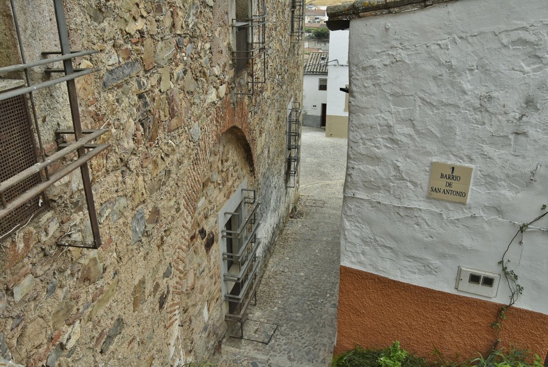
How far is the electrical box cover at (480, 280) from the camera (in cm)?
337.1
